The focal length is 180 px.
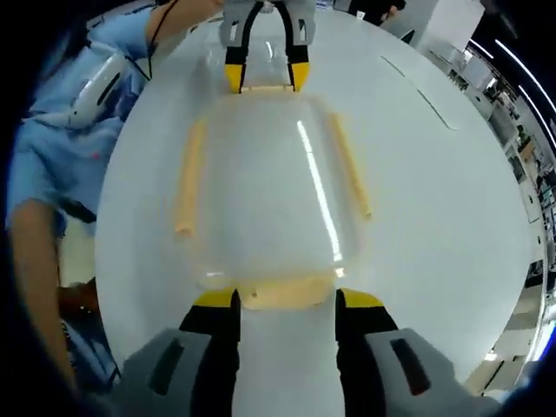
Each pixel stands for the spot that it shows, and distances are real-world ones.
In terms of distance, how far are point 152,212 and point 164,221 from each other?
0.019 meters

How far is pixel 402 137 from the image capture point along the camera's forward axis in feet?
0.625

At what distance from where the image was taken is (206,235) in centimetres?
13.1

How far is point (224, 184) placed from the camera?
146 mm

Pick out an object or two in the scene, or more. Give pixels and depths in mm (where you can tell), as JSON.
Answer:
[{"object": "lid", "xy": [261, 200], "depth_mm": 144}, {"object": "blue sleeve", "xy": [52, 148]}]

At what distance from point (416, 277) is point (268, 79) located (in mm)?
296

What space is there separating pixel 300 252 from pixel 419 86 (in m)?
0.482

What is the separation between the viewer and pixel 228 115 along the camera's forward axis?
174 mm

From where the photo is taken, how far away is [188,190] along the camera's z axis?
0.142 m

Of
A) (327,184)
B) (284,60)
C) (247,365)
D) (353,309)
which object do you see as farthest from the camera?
(284,60)

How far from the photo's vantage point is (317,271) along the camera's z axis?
0.129 m

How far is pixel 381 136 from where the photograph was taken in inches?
7.27

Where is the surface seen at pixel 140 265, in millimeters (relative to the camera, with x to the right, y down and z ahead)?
(-130, 47, 116)

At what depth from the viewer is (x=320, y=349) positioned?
10.8 centimetres

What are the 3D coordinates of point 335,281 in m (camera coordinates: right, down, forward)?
(0.035, 0.053, 0.127)

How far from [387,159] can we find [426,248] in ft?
0.338

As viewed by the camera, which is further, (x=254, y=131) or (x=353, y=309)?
(x=254, y=131)

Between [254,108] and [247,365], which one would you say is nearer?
[247,365]
